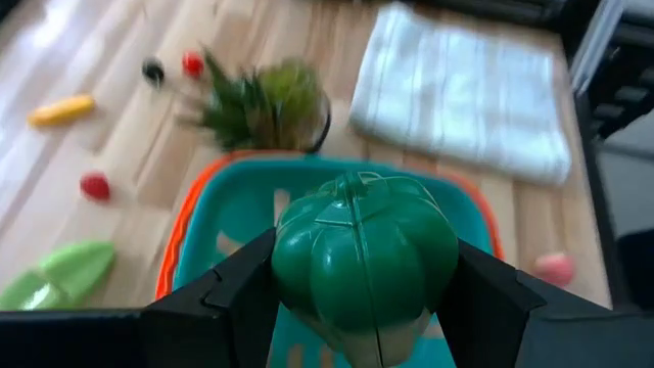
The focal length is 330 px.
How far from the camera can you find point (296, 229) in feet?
0.272

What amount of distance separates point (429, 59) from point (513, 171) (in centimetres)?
17.2

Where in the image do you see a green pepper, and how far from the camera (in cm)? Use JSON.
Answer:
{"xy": [365, 260], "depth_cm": 7.2}

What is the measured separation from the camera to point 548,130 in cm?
39.3

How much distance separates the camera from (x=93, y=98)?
1.214 ft

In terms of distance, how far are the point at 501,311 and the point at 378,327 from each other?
26 millimetres

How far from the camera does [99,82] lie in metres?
0.381

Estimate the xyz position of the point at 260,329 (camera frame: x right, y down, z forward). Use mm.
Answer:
(-16, 34, 77)

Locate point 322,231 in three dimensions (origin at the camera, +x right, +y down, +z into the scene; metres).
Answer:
(-0.002, 0.011, 0.079)

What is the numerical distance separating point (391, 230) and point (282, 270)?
2.8 centimetres

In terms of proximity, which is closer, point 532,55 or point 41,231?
point 41,231

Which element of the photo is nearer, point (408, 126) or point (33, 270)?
point (33, 270)

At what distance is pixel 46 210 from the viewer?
313 millimetres

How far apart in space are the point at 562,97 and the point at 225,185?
0.461m

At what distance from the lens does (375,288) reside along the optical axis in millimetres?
71

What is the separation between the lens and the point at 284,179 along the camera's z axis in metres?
0.259

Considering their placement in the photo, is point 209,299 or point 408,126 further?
point 408,126

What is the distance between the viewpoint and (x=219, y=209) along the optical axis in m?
0.251
